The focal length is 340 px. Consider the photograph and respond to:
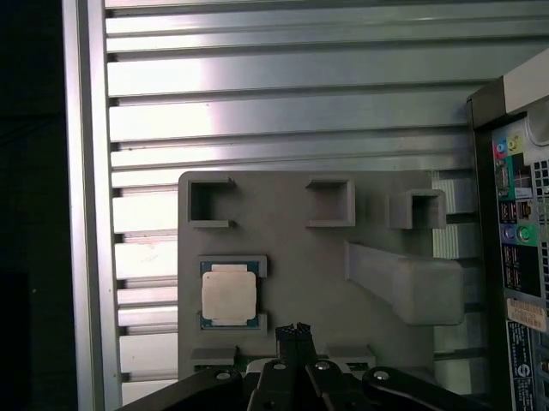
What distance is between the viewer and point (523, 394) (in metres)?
0.28

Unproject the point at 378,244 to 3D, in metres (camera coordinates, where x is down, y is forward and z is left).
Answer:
(0.030, 0.291, -0.091)

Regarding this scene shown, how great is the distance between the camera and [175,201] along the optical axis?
0.29m

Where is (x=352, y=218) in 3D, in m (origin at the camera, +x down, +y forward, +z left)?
(0.007, 0.251, -0.058)

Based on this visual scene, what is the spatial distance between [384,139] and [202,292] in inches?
8.01

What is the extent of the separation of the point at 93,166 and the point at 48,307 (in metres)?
1.05

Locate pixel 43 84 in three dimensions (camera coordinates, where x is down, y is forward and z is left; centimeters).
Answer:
(-41.5, 111.9, 76.3)

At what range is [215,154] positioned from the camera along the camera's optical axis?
0.30 m

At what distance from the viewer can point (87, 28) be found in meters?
0.30

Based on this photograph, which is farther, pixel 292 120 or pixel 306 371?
pixel 292 120

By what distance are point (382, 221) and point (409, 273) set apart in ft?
0.47

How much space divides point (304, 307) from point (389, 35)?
253mm

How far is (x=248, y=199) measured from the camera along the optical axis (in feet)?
0.95

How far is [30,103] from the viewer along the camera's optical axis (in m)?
1.12

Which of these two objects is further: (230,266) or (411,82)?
(411,82)

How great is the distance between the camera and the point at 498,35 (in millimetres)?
305

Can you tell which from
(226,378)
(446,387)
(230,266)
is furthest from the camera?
(446,387)

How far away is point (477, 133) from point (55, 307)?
126.5 centimetres

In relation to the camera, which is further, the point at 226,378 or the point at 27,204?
the point at 27,204

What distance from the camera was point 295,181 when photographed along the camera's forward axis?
0.29 m

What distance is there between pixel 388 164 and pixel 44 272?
1.20 metres

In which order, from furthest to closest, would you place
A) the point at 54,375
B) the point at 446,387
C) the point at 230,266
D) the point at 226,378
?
the point at 54,375 → the point at 446,387 → the point at 230,266 → the point at 226,378

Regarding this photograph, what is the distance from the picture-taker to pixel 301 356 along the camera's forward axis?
130 mm
